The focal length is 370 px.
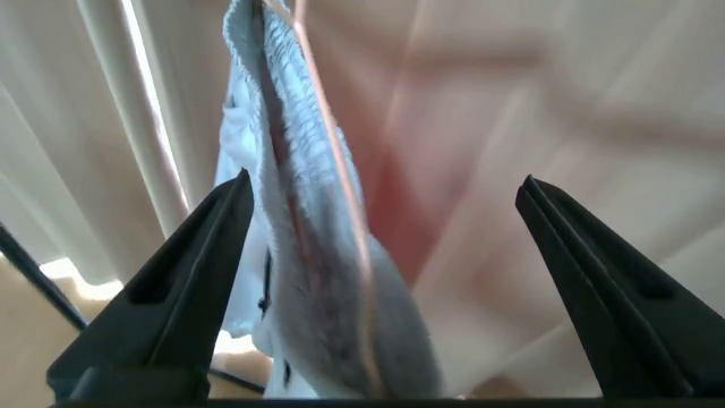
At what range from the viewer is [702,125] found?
33.2 centimetres

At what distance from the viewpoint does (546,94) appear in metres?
0.34

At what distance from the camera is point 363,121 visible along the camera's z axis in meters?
0.40

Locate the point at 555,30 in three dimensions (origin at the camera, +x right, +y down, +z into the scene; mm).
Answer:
(158, -143, 295)

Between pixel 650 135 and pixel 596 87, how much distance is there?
8.2 cm

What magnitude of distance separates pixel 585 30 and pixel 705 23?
0.265ft

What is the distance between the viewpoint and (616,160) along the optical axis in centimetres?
37.9

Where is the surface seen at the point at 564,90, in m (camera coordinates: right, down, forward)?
(0.186, -0.105, 0.332)

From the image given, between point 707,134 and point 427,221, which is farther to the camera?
point 427,221

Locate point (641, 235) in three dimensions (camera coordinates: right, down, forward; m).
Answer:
(0.346, 0.036, 0.447)

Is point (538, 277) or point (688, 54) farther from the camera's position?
point (538, 277)

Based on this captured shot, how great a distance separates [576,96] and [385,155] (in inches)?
7.78

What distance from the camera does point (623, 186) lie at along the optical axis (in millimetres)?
401

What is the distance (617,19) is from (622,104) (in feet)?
0.27

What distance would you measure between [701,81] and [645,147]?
0.07 meters

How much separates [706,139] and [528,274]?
271 millimetres

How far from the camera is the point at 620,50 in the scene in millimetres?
299

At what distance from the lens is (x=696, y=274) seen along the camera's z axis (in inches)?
18.99

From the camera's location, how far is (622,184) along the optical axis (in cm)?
39.9

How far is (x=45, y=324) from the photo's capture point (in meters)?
0.96
